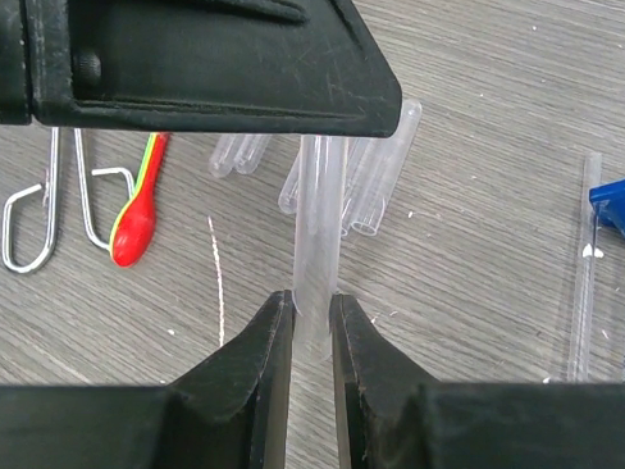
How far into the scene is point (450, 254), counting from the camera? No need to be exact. The z-distance from the camera to point (450, 254) is 24 centimetres.
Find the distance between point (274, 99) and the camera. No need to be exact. From where the picture was taken, point (274, 99) is about 11 centimetres away.
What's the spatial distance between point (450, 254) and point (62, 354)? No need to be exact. Point (450, 254) and point (62, 354) sit about 19 centimetres from each other.
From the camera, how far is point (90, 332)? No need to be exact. The camera is separated from point (90, 332) by 25 centimetres.
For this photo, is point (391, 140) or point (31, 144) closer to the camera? Of point (31, 144) and point (391, 140), the one nearer the lens is point (391, 140).
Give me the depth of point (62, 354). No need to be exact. In camera coordinates, point (62, 354) has a depth of 24 centimetres.
